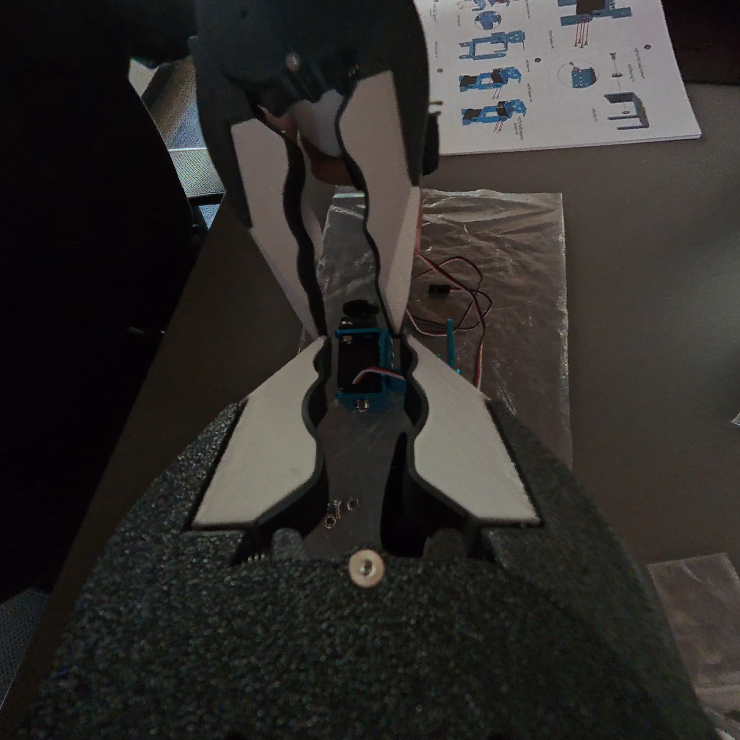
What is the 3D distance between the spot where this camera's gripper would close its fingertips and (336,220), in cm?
14.4

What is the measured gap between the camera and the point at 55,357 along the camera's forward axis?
0.658ft

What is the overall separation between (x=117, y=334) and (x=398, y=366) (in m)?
0.217

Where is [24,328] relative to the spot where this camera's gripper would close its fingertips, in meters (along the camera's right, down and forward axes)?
(-0.204, -0.010, 0.032)

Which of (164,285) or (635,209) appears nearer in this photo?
(635,209)

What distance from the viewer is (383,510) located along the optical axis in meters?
0.180

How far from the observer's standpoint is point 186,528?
6.2 cm

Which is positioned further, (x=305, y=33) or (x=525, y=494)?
(x=305, y=33)

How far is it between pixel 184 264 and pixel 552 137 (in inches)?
13.16

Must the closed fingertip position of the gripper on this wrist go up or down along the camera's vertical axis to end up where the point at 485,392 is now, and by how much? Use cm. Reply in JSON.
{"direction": "down", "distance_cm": 2.9}

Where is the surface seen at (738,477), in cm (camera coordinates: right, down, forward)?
(20.0, 5.8, 16.8)

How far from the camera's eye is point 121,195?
0.764 ft

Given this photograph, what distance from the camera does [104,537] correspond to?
19.0 centimetres

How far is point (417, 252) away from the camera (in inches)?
8.63

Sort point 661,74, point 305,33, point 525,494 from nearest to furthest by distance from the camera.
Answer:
point 525,494 < point 305,33 < point 661,74

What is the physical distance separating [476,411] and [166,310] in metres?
0.286

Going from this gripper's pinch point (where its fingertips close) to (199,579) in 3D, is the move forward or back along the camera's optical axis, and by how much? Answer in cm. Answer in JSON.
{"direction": "back", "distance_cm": 9.9}

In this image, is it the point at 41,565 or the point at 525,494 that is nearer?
the point at 525,494

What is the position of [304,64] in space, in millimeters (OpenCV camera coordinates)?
(-25, -118, 120)

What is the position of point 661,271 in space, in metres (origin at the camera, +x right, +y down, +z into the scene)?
(0.196, -0.066, 0.209)

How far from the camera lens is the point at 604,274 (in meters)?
0.213

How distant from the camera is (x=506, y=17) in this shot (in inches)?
11.58

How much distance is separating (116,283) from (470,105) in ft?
1.074

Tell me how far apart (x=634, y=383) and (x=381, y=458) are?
0.526 ft

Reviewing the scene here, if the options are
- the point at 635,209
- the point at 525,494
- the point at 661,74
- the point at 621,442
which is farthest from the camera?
the point at 661,74

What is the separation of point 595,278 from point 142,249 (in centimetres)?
34.3

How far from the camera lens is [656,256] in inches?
8.37
